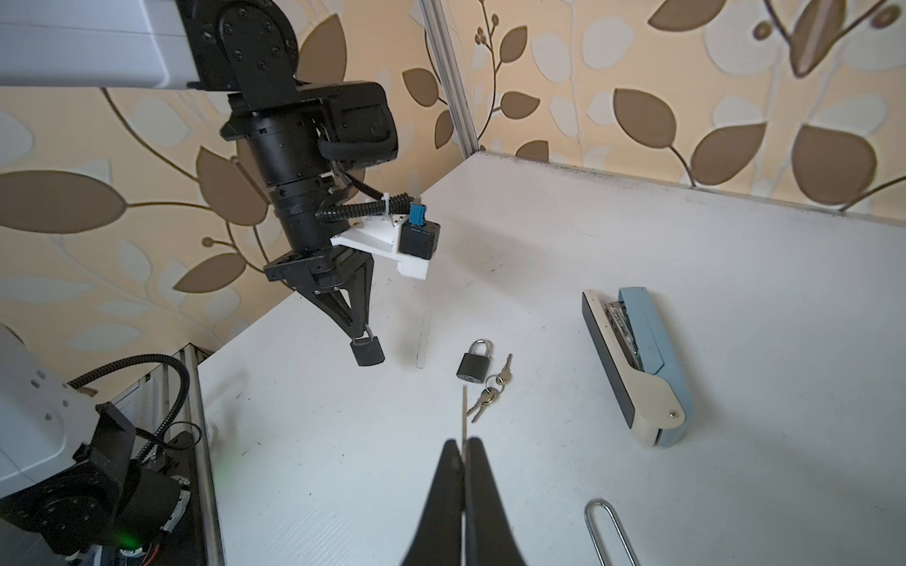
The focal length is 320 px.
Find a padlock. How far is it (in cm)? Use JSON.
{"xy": [473, 366], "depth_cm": 36.9}
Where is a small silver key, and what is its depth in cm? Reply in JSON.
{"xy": [492, 392], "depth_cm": 34.6}
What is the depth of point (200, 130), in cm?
50.6
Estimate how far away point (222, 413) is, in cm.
45.3
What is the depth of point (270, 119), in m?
0.247
